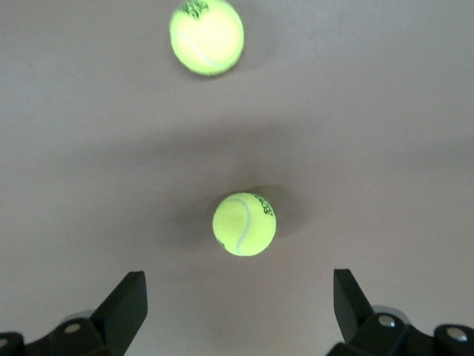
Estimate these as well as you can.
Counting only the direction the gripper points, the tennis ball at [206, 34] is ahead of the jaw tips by 0.12 metres.
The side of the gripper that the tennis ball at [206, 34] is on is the left.
